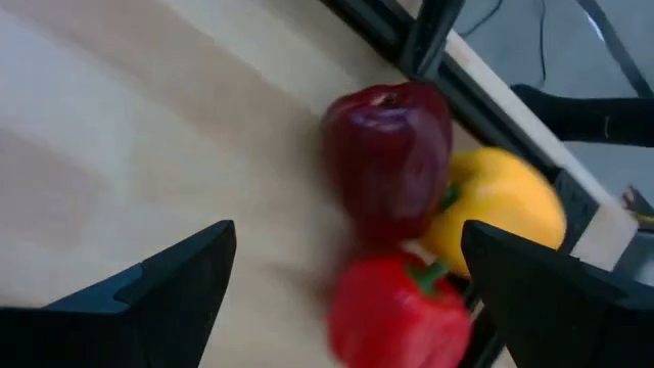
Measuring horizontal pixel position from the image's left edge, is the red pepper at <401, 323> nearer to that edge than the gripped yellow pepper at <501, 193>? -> Yes
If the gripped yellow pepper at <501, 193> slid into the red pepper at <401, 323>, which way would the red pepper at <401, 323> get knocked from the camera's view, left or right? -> Left
